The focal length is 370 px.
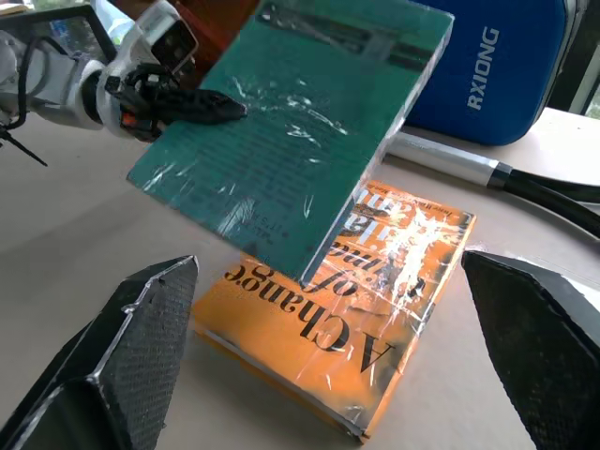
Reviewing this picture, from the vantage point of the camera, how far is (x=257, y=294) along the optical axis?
0.903 feet

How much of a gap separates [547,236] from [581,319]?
0.292 metres

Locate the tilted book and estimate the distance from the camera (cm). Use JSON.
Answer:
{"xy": [290, 141], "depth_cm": 25.4}

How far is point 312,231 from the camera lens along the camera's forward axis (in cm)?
22.3

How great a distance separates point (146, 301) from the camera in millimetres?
77

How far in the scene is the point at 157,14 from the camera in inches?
12.49

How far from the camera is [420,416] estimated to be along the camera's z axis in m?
0.213

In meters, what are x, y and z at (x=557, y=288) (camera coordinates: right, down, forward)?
(0.051, 0.012, 0.071)

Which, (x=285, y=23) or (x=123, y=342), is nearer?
(x=123, y=342)

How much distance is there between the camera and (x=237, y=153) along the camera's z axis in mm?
260

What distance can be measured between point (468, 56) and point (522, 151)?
13.0 centimetres

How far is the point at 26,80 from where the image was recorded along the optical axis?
32.4 cm

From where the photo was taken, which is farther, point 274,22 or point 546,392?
point 274,22

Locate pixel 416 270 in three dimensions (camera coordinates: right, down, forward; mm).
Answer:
(88, 33, 267)

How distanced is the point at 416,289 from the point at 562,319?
0.196 m

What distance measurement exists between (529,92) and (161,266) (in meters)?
0.421

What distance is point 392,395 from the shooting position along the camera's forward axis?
220 millimetres

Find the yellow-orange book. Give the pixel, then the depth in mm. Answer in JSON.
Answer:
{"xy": [365, 347], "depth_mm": 234}
